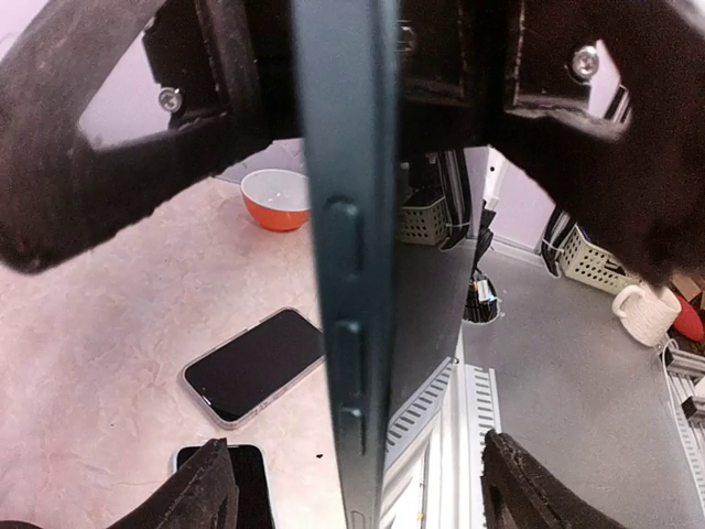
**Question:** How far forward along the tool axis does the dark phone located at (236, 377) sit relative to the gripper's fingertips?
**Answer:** Around 192 mm

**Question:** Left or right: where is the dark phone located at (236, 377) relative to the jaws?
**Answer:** Left

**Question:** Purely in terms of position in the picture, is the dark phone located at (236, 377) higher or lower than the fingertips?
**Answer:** Higher

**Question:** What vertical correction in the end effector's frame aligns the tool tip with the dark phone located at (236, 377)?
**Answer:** Down 151 mm

